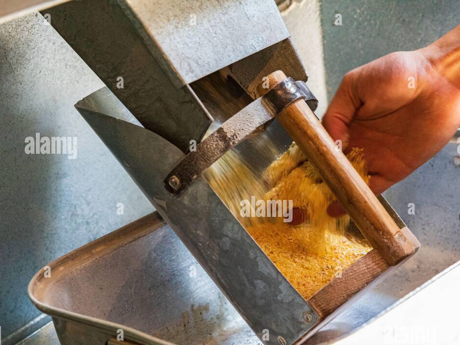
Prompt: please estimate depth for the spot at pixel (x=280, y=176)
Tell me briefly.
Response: It's 40.4 in away.

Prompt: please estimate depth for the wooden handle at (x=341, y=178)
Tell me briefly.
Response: It's 35.6 in away.

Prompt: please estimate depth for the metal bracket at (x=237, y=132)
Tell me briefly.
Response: It's 34.2 in away.

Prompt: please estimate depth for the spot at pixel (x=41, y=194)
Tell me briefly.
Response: It's 43.3 in away.

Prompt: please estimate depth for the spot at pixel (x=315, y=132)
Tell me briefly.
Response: It's 35.6 in away.

